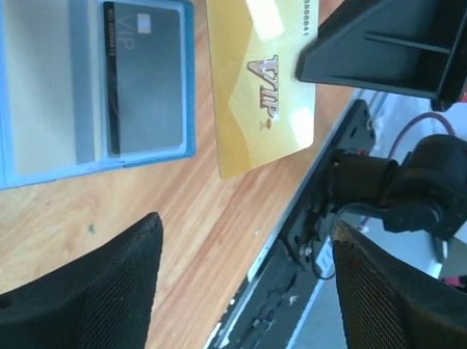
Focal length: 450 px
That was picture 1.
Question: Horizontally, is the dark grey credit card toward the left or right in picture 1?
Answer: Left.

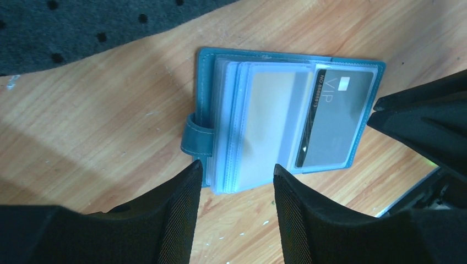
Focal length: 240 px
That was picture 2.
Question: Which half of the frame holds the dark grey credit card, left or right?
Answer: Right.

